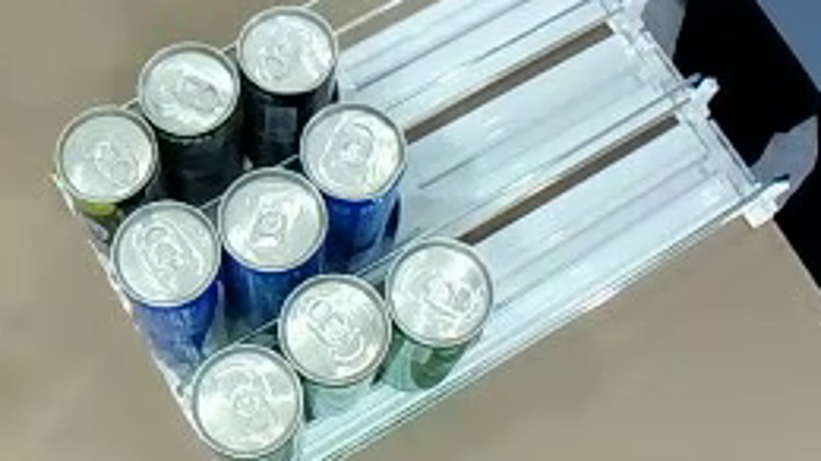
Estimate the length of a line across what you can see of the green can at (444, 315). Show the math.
Actual size ≈ 4.4 cm
Opposite edges: (392, 314), (486, 317)
Size in pixels = sqrt((486 - 392)^2 + (317 - 314)^2) = 94 px
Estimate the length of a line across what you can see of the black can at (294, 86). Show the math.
Actual size ≈ 4.7 cm
Opposite edges: (244, 86), (336, 86)
Size in pixels = 336 - 244 = 92 px
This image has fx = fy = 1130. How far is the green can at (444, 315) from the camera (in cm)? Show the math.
Depth = focal length * actual size / size in pixels = 1130 * 4.4 / 94 = 52.9 cm
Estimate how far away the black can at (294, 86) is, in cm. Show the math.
Depth = focal length * actual size / size in pixels = 1130 * 4.7 / 92 = 57.7 cm
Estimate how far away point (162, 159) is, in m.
0.593
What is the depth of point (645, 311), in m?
0.669
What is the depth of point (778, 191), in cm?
68.0
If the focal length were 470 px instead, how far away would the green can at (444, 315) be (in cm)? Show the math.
Depth = focal length * actual size / size in pixels = 470 * 4.4 / 94 = 22.0 cm
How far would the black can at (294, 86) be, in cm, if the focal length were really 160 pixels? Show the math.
Depth = focal length * actual size / size in pixels = 160 * 4.7 / 92 = 8.2 cm
